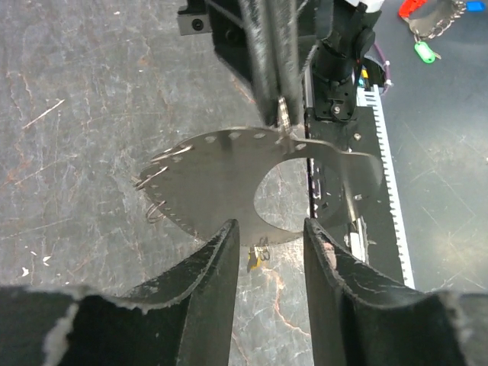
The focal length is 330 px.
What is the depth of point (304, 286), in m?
0.417
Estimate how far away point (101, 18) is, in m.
0.571
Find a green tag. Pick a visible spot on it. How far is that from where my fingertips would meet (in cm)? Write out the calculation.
Where the fingertips would meet: pixel (270, 225), depth ~ 14.9 cm
Green tag: pixel (425, 52), depth ~ 61.2 cm
Ahead = object depth - fingertip depth = 61.2 - 14.9 = 46.3 cm
Right of the fingertips ~ 28.4 cm
Down from the fingertips ~ -26.4 cm
Straight-line distance = sqrt(ahead**2 + right**2 + down**2) = sqrt(46.3**2 + 28.4**2 + (-26.4)**2) = 60.4 cm
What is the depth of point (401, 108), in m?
0.555
